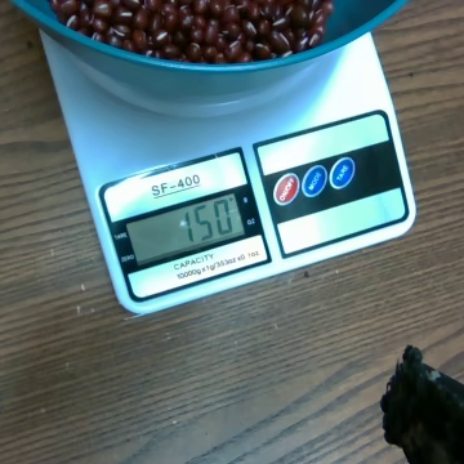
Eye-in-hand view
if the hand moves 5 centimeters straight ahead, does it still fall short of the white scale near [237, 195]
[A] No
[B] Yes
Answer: B
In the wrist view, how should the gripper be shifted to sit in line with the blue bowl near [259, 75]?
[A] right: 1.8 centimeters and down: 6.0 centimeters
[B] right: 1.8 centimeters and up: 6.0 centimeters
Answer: B
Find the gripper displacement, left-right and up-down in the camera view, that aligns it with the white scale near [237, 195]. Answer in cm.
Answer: Right: 1.8 centimeters and up: 0.2 centimeters
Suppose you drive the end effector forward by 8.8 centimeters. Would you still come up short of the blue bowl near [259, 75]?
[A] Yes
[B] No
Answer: B
